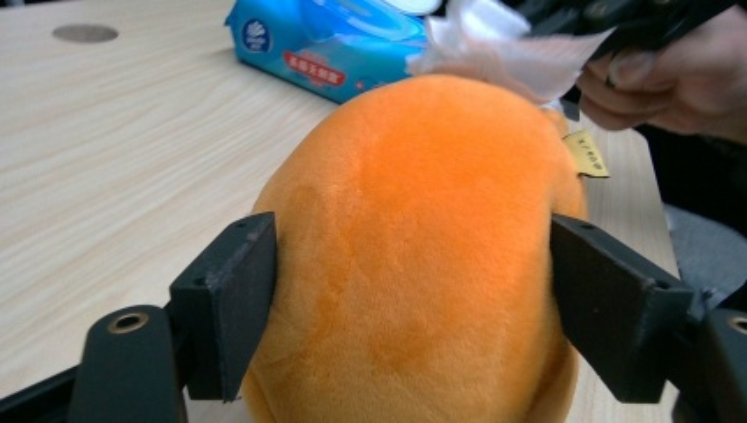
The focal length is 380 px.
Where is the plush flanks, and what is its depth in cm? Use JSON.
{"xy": [414, 256], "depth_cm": 7.7}
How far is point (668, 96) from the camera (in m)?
0.212
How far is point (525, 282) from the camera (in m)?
0.077
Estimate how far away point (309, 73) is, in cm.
32.4
